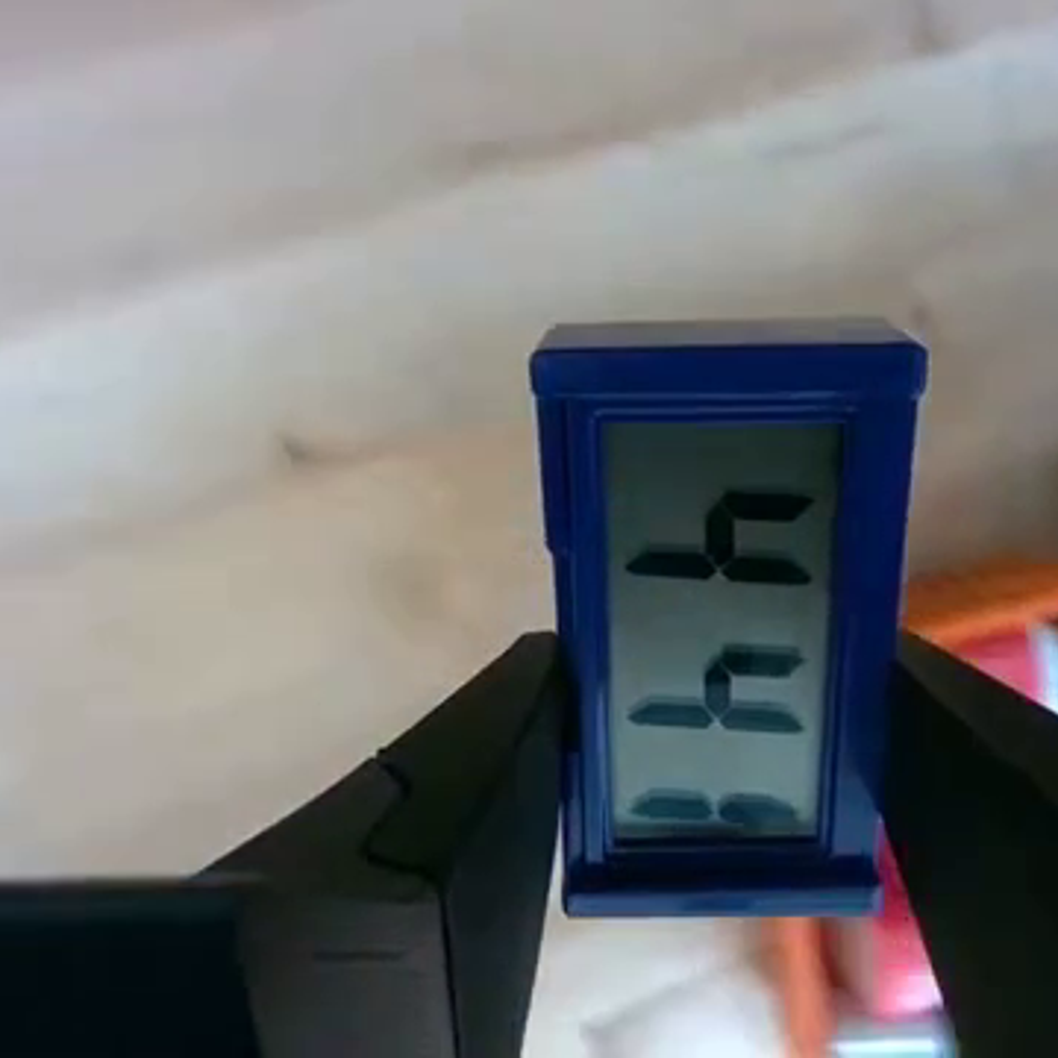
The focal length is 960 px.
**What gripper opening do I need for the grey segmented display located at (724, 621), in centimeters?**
Approximately 2.2 centimetres.

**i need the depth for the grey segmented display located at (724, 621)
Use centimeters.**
Approximately 9.6 centimetres.

